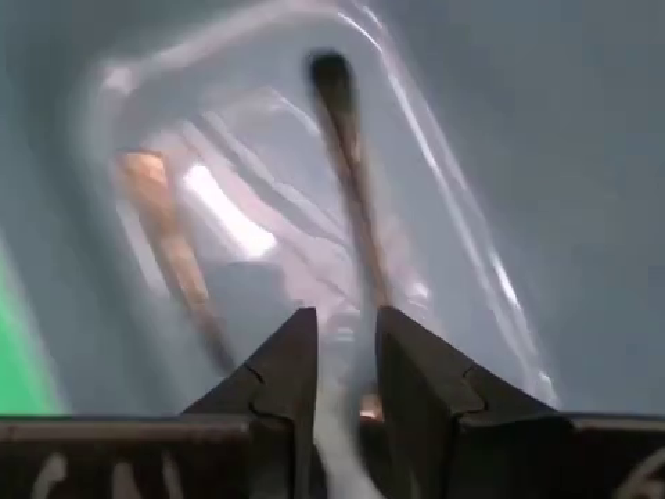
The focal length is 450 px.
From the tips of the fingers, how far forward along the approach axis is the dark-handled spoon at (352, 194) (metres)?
About 0.107 m.

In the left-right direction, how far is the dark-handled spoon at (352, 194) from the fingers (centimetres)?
About 1.4 cm to the right, I think.

